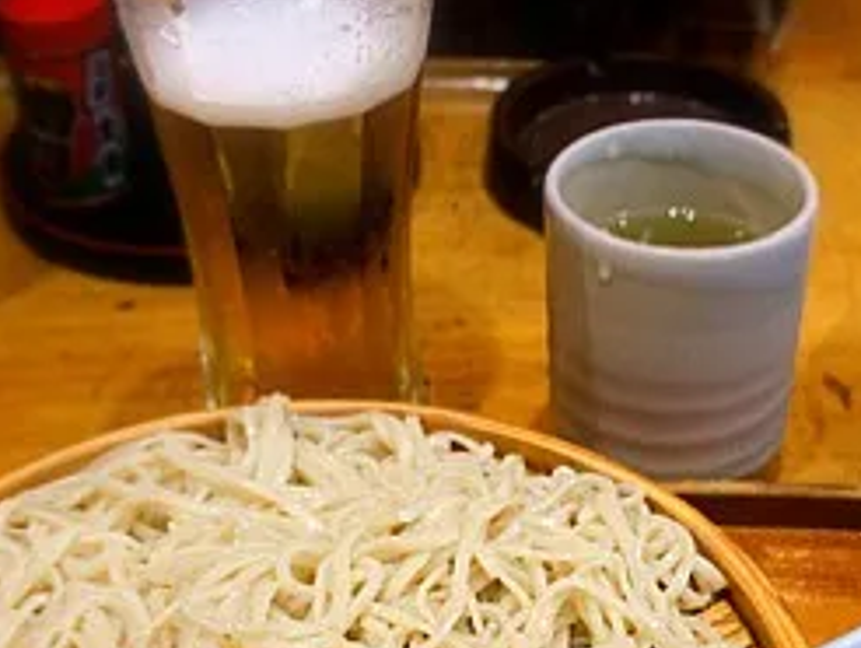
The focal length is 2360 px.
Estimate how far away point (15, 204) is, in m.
0.763
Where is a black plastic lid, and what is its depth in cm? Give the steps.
Location: (607, 103)
Edge pixels: (488, 145), (764, 85)
Apparent size = √((764 − 488)² + (145 − 85)²) = 282 px
True size ≈ 9.6 cm
Depth = focal length × true size ÷ apparent size = 2360 × 9.6 ÷ 282 = 80.3 cm
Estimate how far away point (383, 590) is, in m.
0.532
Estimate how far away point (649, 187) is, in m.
0.657
